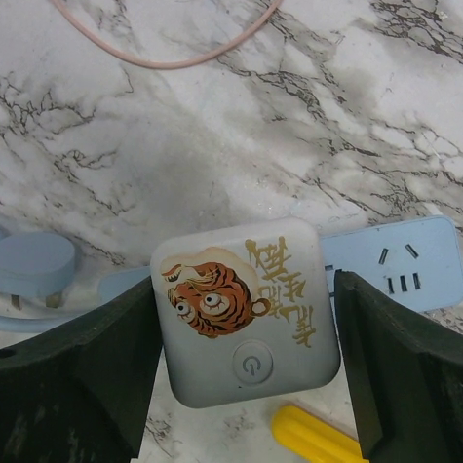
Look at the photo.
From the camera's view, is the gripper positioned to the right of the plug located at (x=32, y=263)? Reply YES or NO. YES
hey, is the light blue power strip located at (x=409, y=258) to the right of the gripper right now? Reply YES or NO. YES
